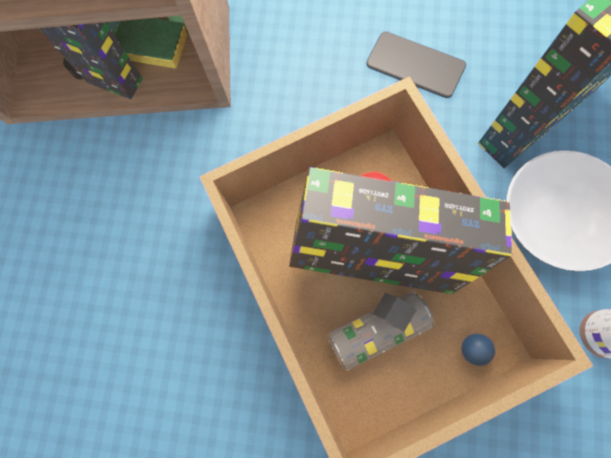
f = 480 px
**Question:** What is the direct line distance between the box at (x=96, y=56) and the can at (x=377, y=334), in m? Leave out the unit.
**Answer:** 0.526

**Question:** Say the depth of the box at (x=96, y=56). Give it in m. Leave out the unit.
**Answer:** 0.638

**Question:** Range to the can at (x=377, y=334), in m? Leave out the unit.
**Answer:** 0.608

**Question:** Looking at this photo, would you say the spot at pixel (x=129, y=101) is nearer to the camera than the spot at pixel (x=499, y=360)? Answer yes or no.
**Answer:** no

